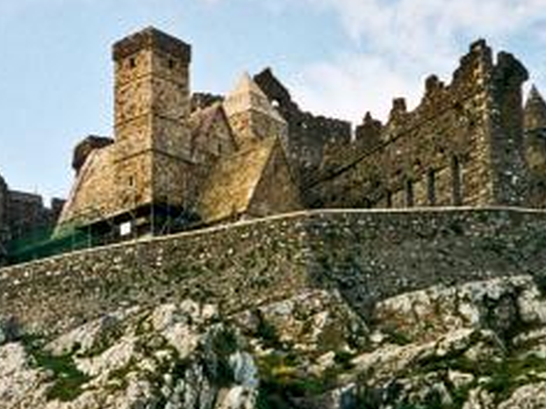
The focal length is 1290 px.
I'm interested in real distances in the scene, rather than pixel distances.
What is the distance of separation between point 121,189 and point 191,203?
11.2ft

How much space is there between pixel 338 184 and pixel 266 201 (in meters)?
6.07

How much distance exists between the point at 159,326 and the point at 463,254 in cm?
1293

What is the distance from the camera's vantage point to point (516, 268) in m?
48.2

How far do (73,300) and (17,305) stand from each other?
269 cm

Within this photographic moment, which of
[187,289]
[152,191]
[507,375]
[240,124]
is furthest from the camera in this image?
[240,124]

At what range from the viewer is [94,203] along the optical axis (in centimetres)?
6272

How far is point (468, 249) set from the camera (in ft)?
159

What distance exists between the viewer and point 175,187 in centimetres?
6115

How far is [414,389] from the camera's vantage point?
38118 millimetres

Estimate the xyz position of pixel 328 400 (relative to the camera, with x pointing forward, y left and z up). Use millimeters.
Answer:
(38048, -1652, -5800)

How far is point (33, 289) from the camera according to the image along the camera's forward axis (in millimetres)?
51564

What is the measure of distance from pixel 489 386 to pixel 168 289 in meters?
16.1

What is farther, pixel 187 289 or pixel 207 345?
pixel 187 289

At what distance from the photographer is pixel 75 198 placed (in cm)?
6512

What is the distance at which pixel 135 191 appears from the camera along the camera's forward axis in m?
60.6

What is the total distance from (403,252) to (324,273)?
3327mm

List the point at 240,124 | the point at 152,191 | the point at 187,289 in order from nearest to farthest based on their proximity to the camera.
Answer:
the point at 187,289
the point at 152,191
the point at 240,124

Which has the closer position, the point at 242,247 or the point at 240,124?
the point at 242,247

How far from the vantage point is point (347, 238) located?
48194 mm

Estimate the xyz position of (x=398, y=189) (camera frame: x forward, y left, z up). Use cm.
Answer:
(5872, -562, 66)

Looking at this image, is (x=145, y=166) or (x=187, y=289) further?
(x=145, y=166)

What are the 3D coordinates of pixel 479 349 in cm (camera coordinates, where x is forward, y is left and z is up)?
(4022, -640, -450)
